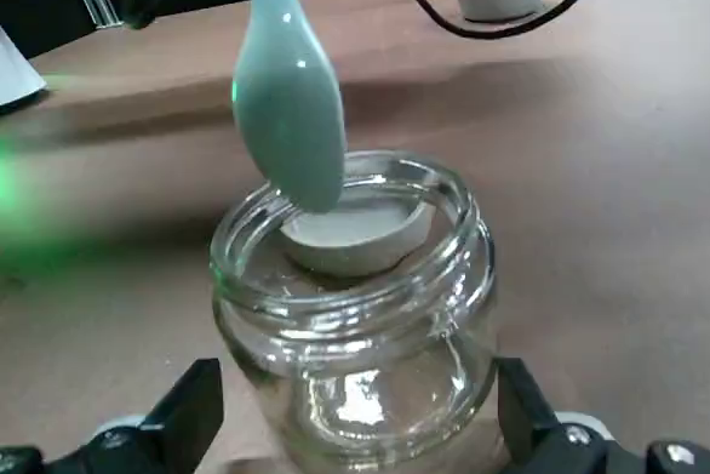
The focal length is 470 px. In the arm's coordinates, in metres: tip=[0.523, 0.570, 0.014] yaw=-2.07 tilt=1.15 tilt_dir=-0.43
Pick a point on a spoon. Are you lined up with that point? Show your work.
Spoon: pixel (292, 87)
Going straight down, the gripper lands at: (370, 390)
Offset right in the image ≈ -0.008 m
Offset up in the image ≈ 0.036 m
Image right, in the arm's axes = (cos(yaw), sin(yaw)) = (cos(-2.07), sin(-2.07)) = (-0.479, -0.878)
Image up, in the arm's axes = (-sin(yaw), cos(yaw)) = (0.878, -0.479)
Move = offset right × image right + offset up × image up = -0.008 × (-0.479, -0.878) + 0.036 × (0.878, -0.479) = (0.035, -0.010) m
Goal = tip + move = (0.523, 0.570) + (0.035, -0.010) = (0.558, 0.560) m
Distance to move = √(0.035² + (-0.010)²) = 0.036 m
Lined up (within 0.02 m)? 0.036 ≥ 0.02, so no
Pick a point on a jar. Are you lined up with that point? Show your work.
Jar: pixel (364, 392)
Going straight down, the gripper lands at: (370, 390)
Offset right in the image ≈ 0.003 m
Offset up in the image ≈ -0.018 m
Image right, in the arm's axes = (cos(yaw), sin(yaw)) = (cos(-2.07), sin(-2.07)) = (-0.479, -0.878)
Image up, in the arm's axes = (-sin(yaw), cos(yaw)) = (0.878, -0.479)
Move = offset right × image right + offset up × image up = 0.003 × (-0.479, -0.878) + (-0.018) × (0.878, -0.479) = (-0.017, 0.006) m
Goal = tip + move = (0.523, 0.570) + (-0.017, 0.006) = (0.506, 0.576) m
Distance to move = √((-0.017)² + 0.006²) = 0.018 m
Lined up (within 0.02 m)? 0.018 < 0.02, so yes
